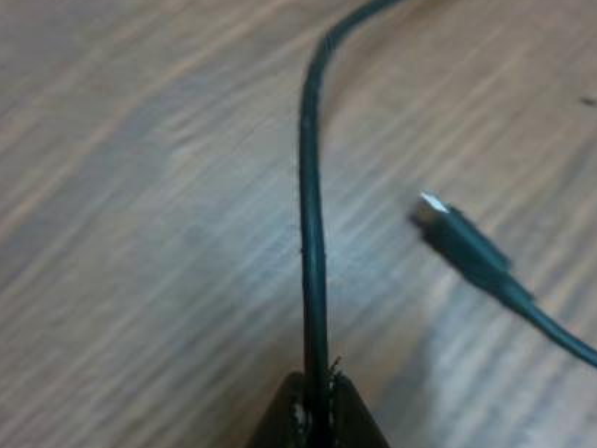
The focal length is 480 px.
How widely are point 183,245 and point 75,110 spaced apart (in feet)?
0.183

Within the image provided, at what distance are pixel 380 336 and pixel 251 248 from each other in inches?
1.71

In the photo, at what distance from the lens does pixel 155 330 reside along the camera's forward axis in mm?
132

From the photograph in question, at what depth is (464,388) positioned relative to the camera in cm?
12.4

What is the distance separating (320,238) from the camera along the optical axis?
13.4 cm

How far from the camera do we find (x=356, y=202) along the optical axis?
137 millimetres

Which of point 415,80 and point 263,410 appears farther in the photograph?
point 415,80

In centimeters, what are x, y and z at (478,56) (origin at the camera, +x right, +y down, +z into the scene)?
(5.7, -5.3, 14.7)

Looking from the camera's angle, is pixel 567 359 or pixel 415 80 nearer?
pixel 567 359

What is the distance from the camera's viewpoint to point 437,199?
136 mm

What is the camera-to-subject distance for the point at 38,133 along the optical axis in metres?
0.148

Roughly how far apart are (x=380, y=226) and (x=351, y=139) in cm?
2.8

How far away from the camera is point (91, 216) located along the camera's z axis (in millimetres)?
141

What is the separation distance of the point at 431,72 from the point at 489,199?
4.4 centimetres

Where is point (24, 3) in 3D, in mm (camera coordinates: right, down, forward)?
(-89, -72, 160)

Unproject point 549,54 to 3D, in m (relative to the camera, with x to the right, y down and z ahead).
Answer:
(0.079, -0.054, 0.145)

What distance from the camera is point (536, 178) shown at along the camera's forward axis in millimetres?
136

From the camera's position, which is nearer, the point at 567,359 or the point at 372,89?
the point at 567,359

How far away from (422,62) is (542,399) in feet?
0.342

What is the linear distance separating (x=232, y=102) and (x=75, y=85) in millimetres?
50

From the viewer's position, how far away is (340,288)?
132 mm
